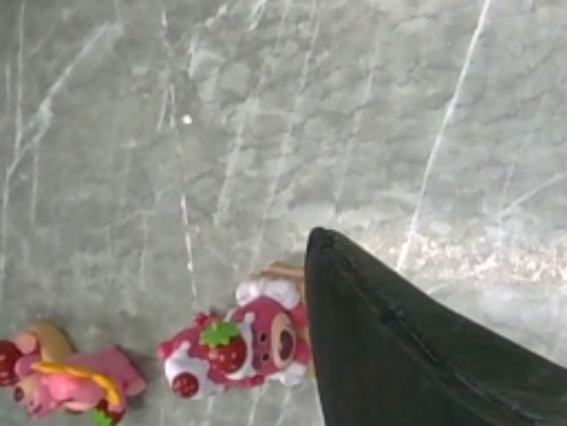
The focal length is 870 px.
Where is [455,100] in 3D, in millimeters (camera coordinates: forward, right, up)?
(386, 73, 49)

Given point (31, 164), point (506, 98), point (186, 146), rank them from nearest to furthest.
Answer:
point (506, 98)
point (186, 146)
point (31, 164)

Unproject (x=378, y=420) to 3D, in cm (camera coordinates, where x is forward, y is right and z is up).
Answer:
(10.4, 1.0, -2.4)

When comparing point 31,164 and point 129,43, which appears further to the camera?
point 31,164

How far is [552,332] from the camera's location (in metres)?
0.39

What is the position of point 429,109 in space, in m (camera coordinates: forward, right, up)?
(0.394, 0.063, 0.046)

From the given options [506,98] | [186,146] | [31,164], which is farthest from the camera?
[31,164]

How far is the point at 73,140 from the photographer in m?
0.53

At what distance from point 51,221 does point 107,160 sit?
0.08m

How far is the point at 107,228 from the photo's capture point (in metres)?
0.53

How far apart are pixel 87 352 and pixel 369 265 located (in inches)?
18.76

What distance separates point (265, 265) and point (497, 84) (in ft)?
0.52

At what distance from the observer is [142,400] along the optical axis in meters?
0.55

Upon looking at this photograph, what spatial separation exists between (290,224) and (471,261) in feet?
0.31

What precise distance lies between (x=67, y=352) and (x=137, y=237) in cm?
11.0

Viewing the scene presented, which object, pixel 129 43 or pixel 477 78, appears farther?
pixel 129 43

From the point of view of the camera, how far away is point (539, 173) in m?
0.37

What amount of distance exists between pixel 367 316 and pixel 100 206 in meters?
0.44

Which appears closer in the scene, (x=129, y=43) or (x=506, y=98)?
(x=506, y=98)

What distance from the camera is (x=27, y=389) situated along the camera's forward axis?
555 mm

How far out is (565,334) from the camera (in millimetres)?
384

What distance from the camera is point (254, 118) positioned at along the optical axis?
0.45m

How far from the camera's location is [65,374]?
50.9 centimetres
